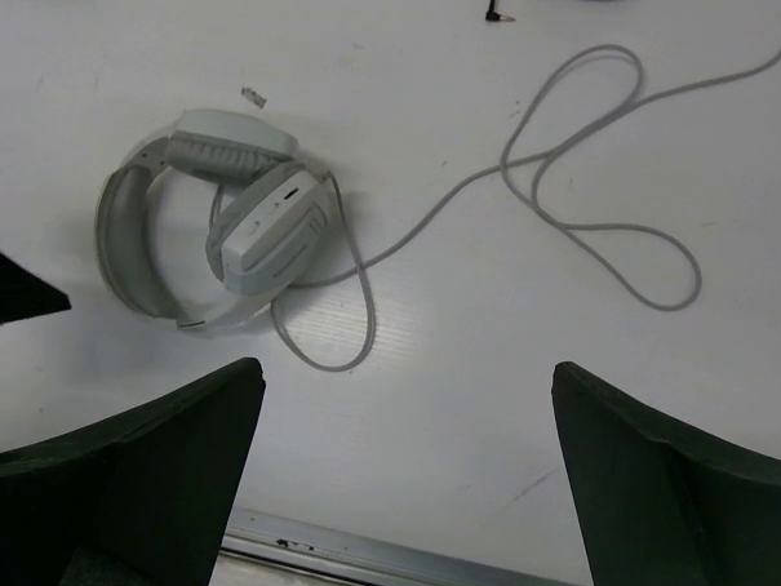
The distance from the fingertips to the headphones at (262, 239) is 27cm.
To be in line with the earcup at (262, 187), the fingertips should slide 12cm left.
The axial distance from the jaws to the earcup at (262, 187) is 24cm.
